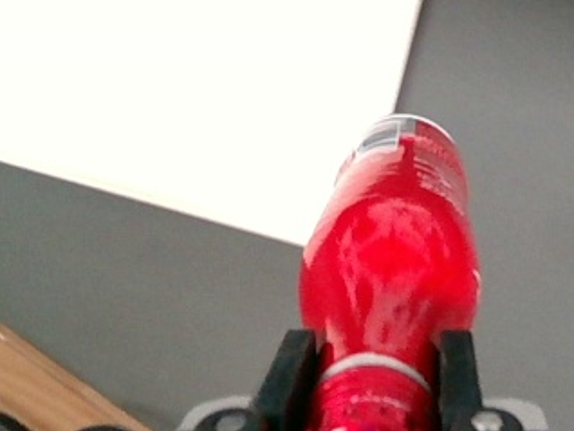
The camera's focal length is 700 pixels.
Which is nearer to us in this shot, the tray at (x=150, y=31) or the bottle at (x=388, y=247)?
Going with the bottle.

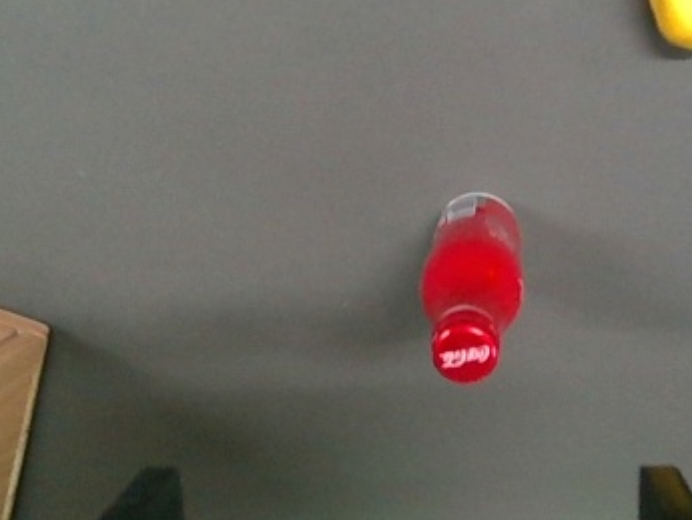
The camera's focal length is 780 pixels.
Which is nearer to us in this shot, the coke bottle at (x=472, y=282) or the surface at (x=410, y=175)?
Going with the coke bottle at (x=472, y=282).

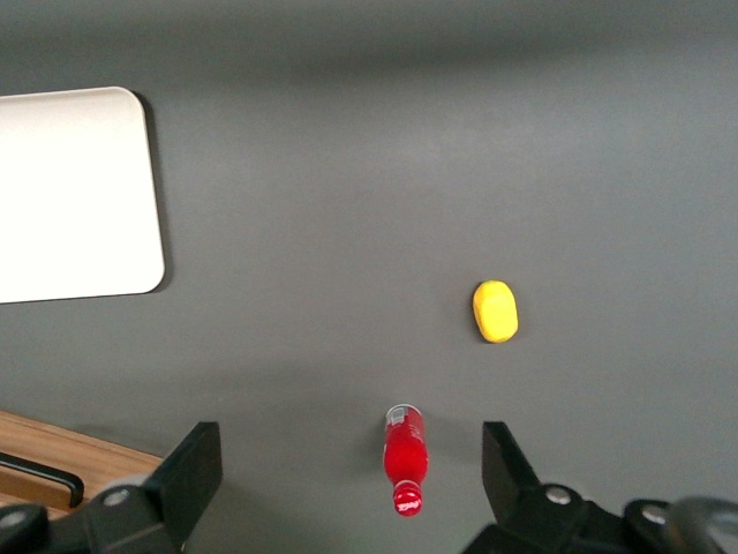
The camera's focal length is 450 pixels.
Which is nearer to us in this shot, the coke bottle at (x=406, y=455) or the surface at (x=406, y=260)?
Going with the coke bottle at (x=406, y=455).

